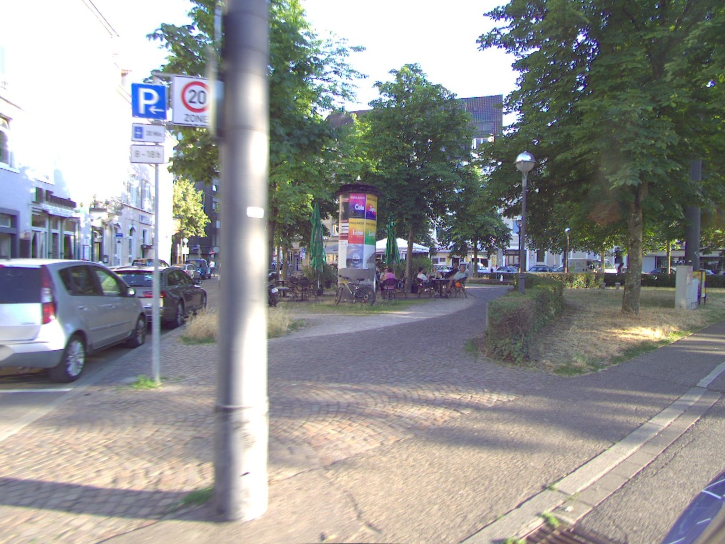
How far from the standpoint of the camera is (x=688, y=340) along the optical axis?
8.92m

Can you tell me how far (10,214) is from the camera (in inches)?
794

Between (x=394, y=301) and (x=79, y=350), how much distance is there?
10834 millimetres

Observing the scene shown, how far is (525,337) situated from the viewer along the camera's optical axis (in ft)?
22.0

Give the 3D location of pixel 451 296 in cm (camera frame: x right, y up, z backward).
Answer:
(342, -91, -1730)

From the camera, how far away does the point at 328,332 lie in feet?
29.6

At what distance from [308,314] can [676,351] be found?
802 centimetres

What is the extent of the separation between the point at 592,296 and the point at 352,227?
945 centimetres

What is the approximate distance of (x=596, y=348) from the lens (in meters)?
7.63

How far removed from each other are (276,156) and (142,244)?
125ft

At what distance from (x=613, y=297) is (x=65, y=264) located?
671 inches

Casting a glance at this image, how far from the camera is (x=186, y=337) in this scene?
26.9 feet

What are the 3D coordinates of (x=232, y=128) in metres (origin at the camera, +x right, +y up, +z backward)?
(-0.78, 0.82, -2.65)

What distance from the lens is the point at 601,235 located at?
64.4 ft

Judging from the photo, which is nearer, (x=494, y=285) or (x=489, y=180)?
(x=489, y=180)

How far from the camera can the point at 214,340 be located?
25.8 ft

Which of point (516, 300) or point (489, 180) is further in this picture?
point (489, 180)

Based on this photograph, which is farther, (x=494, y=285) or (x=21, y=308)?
(x=494, y=285)

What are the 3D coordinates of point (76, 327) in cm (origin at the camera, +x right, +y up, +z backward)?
(-367, -68, -571)

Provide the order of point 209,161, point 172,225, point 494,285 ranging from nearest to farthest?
point 209,161 < point 494,285 < point 172,225

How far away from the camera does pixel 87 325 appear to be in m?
6.02

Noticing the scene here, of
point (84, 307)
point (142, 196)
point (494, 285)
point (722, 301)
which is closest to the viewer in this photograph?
point (84, 307)

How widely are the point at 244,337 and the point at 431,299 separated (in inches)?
357
